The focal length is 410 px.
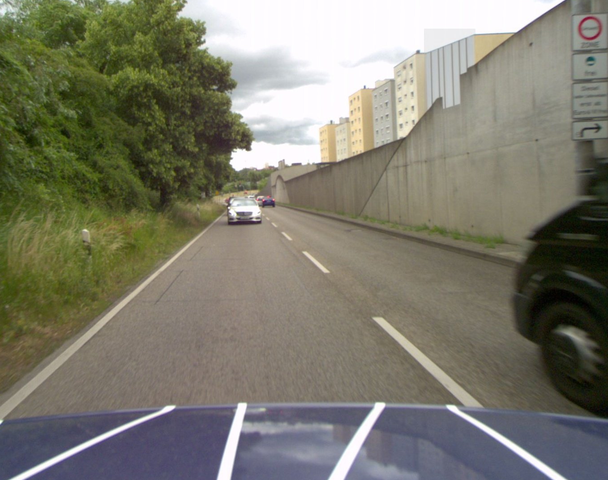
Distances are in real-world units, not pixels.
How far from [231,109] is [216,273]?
13.0 metres

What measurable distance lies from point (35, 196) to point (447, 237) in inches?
431

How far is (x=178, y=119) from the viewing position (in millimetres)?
18812

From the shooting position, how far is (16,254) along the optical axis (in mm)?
5874

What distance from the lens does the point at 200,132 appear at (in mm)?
19157

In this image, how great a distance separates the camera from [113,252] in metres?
7.33

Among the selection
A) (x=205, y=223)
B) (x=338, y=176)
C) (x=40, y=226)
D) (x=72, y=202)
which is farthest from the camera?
(x=338, y=176)

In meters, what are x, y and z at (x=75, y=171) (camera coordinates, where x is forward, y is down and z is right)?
(11.99, -2.19, -7.30)

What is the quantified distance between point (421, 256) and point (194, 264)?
570 cm

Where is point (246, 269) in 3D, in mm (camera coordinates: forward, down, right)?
(9265, 639, -1328)

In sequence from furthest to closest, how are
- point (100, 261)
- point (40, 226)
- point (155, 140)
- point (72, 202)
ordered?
1. point (155, 140)
2. point (72, 202)
3. point (40, 226)
4. point (100, 261)

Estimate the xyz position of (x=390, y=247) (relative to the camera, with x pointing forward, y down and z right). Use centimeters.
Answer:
(1254, 15, 244)

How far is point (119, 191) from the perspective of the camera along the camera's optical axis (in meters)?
13.5

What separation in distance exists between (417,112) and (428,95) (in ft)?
11.6

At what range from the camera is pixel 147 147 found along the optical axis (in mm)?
17484

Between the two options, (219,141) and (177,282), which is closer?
(177,282)

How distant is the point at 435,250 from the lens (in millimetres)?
11434

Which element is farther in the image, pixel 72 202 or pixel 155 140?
pixel 155 140

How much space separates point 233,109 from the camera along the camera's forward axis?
19560mm

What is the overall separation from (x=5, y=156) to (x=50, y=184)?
2.86 m

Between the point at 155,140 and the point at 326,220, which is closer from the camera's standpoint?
the point at 155,140

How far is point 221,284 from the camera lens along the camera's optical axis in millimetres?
7651

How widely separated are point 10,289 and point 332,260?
23.2 ft
